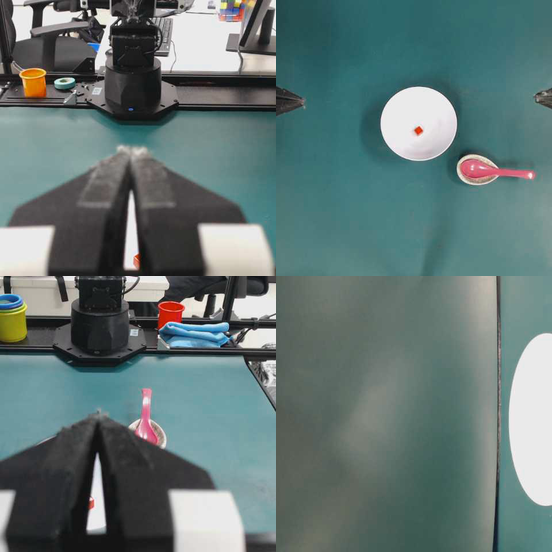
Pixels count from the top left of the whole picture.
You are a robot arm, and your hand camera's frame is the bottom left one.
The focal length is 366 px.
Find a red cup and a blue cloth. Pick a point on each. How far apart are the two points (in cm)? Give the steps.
Red cup: pixel (170, 313), depth ~ 89.8 cm
Blue cloth: pixel (194, 333), depth ~ 86.2 cm
Offset across the image ~ 7.5 cm
Depth offset = 89.8 - 86.2 = 3.6 cm
Distance = sqrt(offset across the image**2 + depth offset**2) = sqrt(7.5**2 + 3.6**2) = 8.3 cm
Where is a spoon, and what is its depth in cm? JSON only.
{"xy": [145, 420], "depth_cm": 55.6}
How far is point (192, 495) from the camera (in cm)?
6.5
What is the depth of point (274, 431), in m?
0.60
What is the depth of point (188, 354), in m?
0.82
